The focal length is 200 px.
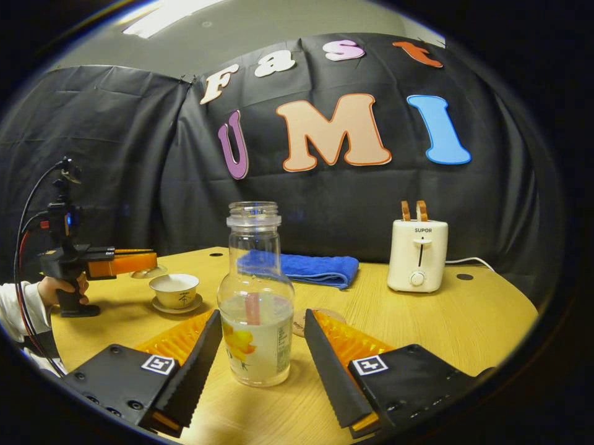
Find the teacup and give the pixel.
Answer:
(174,289)

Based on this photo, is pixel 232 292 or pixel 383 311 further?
pixel 383 311

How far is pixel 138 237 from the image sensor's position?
31.54 inches

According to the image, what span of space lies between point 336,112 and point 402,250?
55.8 centimetres

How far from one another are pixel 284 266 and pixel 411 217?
16.07 inches

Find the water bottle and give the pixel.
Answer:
(253, 266)

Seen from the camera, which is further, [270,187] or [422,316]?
[270,187]

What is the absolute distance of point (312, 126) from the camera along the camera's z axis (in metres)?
0.640

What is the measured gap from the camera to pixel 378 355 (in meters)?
0.070

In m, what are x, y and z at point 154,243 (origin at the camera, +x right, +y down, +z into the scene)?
(-0.798, 0.129, 0.906)

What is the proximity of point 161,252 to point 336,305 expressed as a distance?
1051 millimetres

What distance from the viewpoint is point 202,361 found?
0.242 feet

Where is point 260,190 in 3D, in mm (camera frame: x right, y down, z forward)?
(-141, -145, 757)

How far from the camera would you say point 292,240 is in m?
0.728

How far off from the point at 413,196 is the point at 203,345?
0.628 meters

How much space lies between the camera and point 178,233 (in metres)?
0.975

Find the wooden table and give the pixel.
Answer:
(453, 321)

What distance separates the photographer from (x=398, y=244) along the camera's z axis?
0.371 metres

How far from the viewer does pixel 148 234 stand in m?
0.844
